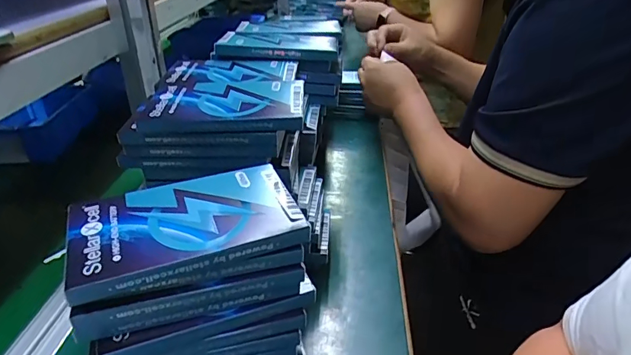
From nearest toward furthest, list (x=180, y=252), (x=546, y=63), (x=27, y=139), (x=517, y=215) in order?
1. (x=180, y=252)
2. (x=546, y=63)
3. (x=517, y=215)
4. (x=27, y=139)

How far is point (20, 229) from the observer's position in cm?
72.8

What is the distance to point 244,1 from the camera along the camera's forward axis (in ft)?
5.610

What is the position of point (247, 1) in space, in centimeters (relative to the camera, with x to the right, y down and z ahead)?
(-26.2, -68.0, 171.1)

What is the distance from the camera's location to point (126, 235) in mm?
255

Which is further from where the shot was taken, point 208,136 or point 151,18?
point 151,18

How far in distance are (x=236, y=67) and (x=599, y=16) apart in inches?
13.23

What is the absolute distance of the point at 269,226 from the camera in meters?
0.265

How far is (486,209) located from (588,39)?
0.192 metres

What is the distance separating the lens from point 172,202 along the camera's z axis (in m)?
0.281

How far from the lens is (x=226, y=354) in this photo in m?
0.290

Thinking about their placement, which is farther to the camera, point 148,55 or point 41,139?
point 41,139

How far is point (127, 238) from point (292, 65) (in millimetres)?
276

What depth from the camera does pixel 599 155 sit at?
426mm

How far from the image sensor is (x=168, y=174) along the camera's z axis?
39.7cm

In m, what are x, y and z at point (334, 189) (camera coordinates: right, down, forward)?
(0.026, 0.016, 0.602)

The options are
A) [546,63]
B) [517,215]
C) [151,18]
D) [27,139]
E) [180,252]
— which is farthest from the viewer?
[27,139]

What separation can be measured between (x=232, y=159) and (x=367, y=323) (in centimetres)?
19.0

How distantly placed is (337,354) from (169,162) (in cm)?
21.7

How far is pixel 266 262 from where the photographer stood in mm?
269

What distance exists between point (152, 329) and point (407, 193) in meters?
0.630

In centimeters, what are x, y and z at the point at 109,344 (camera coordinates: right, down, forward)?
(-12.0, 9.7, 25.8)

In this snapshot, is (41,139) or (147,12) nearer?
(147,12)
